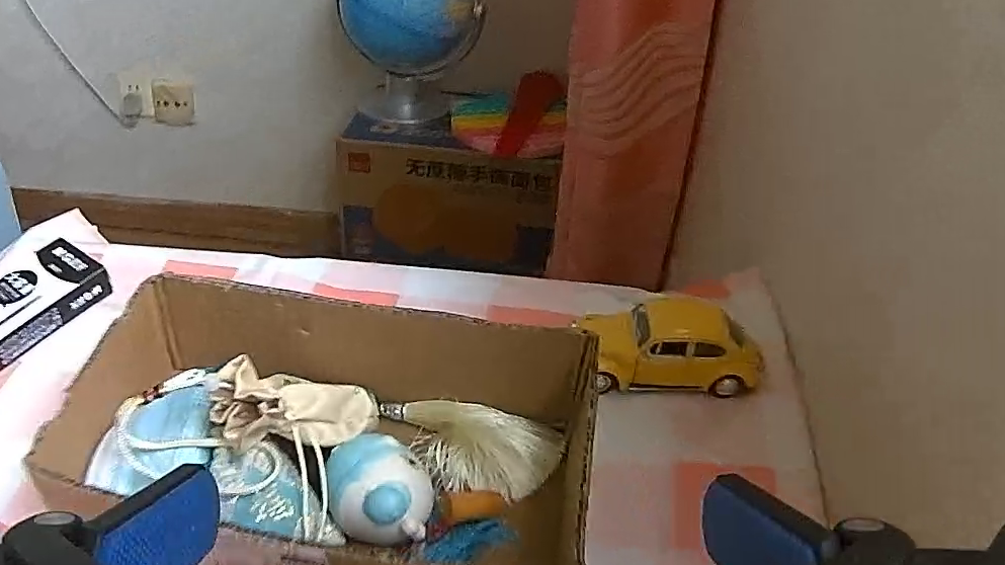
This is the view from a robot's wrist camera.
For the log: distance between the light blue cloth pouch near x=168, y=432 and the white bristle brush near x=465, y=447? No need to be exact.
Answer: ~14 centimeters.
